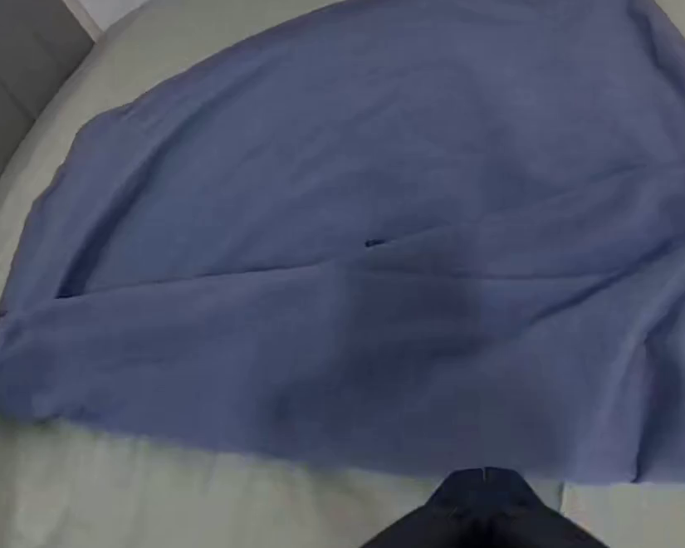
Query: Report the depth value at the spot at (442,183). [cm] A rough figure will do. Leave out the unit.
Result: 24
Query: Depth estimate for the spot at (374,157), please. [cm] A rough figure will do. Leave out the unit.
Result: 27
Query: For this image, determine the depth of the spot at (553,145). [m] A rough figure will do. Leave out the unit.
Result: 0.22
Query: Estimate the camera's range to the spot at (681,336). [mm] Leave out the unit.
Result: 141
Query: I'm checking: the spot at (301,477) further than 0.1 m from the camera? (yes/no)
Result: yes
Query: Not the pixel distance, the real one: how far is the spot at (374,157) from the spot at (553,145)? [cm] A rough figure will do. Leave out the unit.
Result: 10
